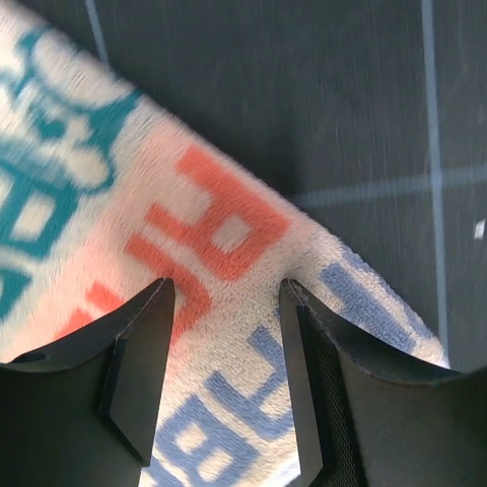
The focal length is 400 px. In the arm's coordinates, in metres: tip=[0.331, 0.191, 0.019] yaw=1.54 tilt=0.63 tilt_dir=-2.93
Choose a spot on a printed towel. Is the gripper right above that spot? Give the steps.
Printed towel: at (28, 193)
Going straight down, the gripper lands at: (225, 290)
Gap right in the picture: about -0.074 m
Gap up in the picture: about 0.035 m
Picture right, in the arm's axes = (cos(yaw), sin(yaw)) = (cos(1.54), sin(1.54)) = (0.031, 1.000)
Picture up, in the arm's axes = (-sin(yaw), cos(yaw)) = (-1.000, 0.031)
Move = gap right * picture right + gap up * picture up = -0.074 * (0.031, 1.000) + 0.035 * (-1.000, 0.031) = (-0.037, -0.073) m
Target = tip + move = (0.331, 0.191) + (-0.037, -0.073) = (0.294, 0.118) m
Distance to move = sqrt((-0.037)^2 + (-0.073)^2) = 0.082 m
Lined up (within 0.02 m)? 0.082 >= 0.02, so no
